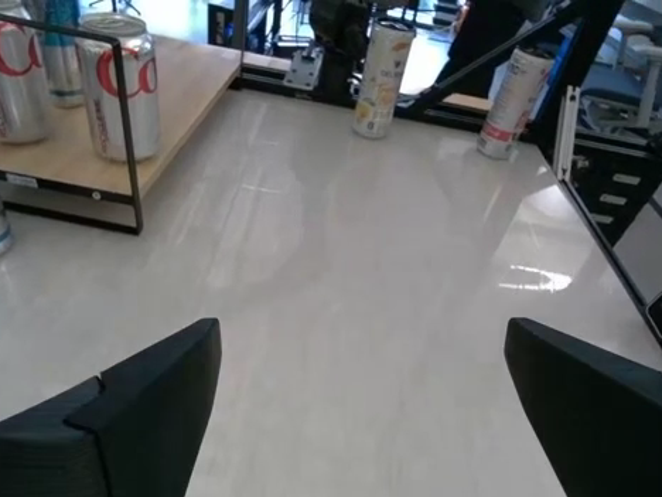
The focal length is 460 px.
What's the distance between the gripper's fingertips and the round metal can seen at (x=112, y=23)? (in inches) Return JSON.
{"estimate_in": 16.1}
